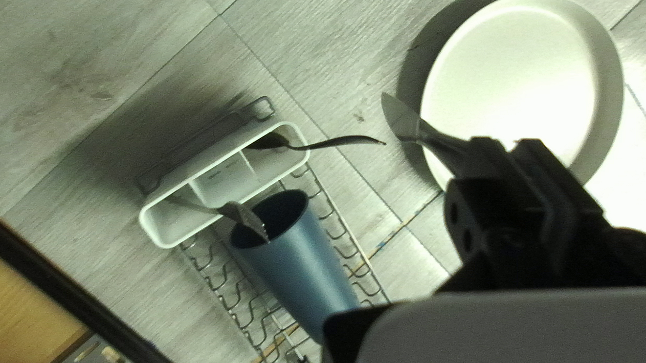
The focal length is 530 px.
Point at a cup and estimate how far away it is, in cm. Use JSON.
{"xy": [293, 261], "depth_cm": 49.3}
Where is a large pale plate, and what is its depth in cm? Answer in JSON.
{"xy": [524, 82], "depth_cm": 59.2}
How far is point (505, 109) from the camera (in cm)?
59.7
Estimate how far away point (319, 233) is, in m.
0.509
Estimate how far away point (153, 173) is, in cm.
55.1
